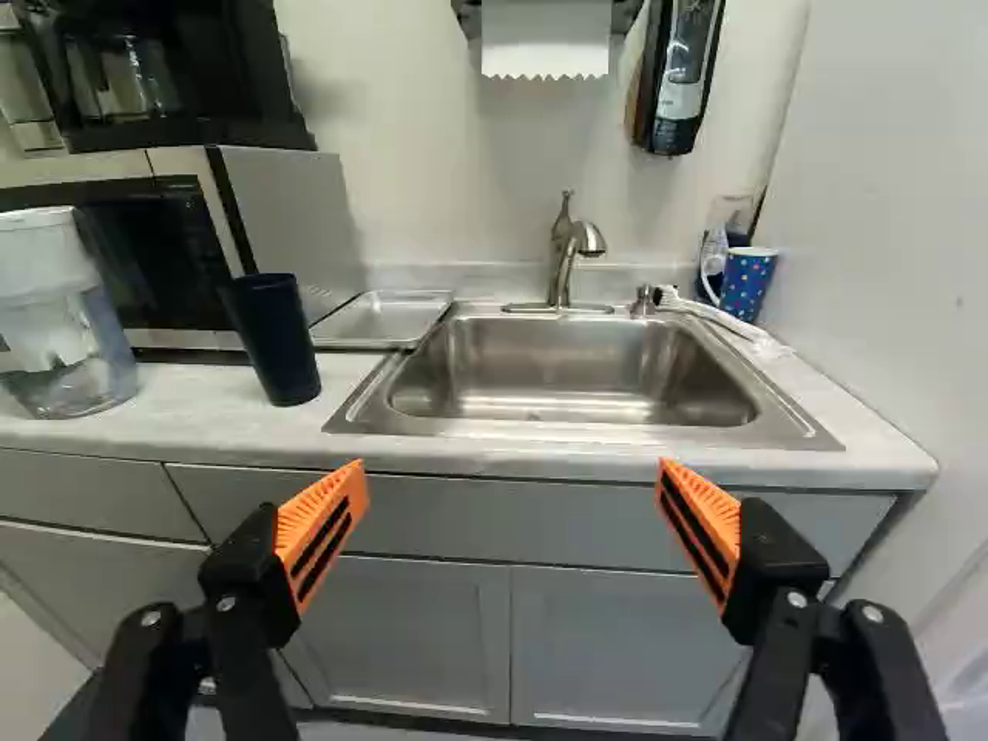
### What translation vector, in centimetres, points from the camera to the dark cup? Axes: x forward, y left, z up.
(41.1, 27.7, 9.6)

